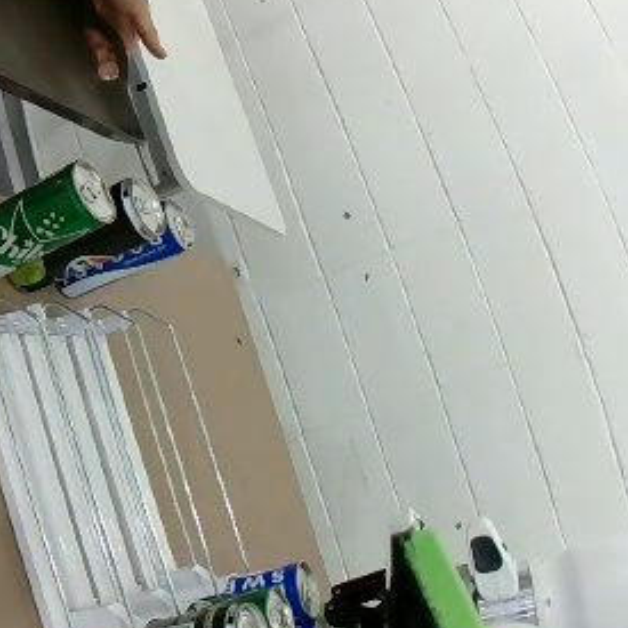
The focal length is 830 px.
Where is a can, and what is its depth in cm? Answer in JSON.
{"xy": [71, 204], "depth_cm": 58.1}
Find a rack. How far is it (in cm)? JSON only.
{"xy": [87, 393], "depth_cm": 73.2}
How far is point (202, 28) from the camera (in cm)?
169.2
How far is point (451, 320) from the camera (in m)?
2.038
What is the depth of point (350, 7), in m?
2.195
